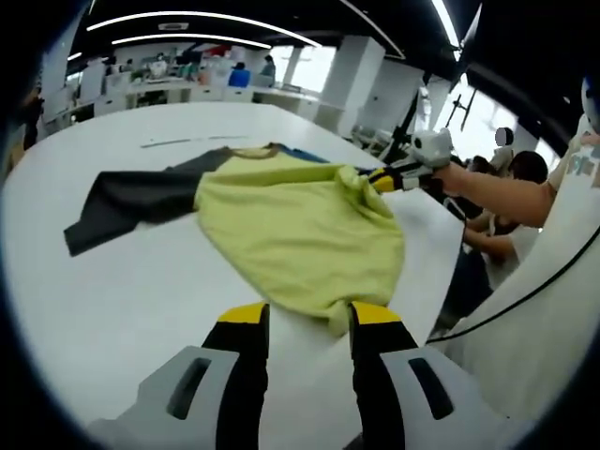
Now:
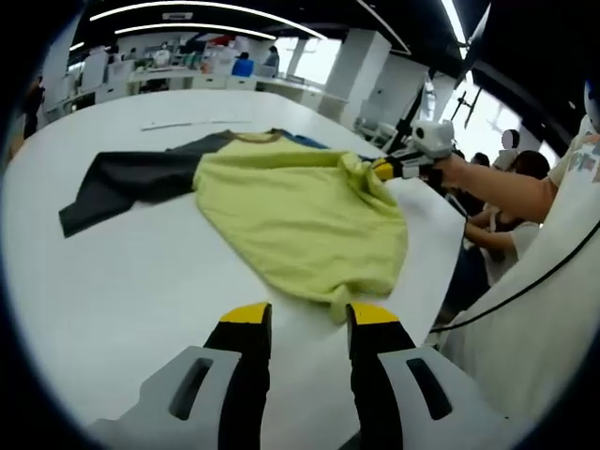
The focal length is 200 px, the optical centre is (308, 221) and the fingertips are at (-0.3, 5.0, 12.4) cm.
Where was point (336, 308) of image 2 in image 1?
[334, 323]
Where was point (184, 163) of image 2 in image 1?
[185, 183]
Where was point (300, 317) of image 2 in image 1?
[300, 332]
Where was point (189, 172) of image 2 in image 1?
[191, 192]
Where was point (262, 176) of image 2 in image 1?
[261, 194]
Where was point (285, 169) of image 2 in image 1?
[283, 185]
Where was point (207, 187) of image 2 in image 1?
[208, 206]
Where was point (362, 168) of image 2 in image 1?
[359, 182]
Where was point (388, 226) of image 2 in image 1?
[385, 239]
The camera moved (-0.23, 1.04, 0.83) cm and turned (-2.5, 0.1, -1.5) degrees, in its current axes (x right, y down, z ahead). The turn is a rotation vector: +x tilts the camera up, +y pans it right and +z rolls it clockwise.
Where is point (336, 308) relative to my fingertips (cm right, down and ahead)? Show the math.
In image 1: (334, 323)
Lens distortion: small
Without the rotation = (334, 323) rotated by (2.5, -0.1, 1.5) degrees = (331, 313)
Parallax in x = 331 − 336 = -5 px, too small to triangulate
Estimated depth ≈ 15.3 cm
Right of the camera ≈ 2.3 cm
Down from the camera ≈ 7.2 cm
Offset = (right, down, depth) − fingertips = (2.3, 7.2, 15.3) − (-0.3, 5.0, 12.4) = (2.6, 2.2, 2.9) cm
Between the fingers? no
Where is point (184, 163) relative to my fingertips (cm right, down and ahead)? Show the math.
In image 1: (185, 183)
Lens distortion: too large to triangulate
Estimated depth ≈ 22.0 cm
Right of the camera ≈ -16.5 cm
Down from the camera ≈ -7.7 cm
Offset = (right, down, depth) − fingertips = (-16.5, -7.7, 22.0) − (-0.3, 5.0, 12.4) = (-16.2, -12.7, 9.6) cm
Between the fingers? no
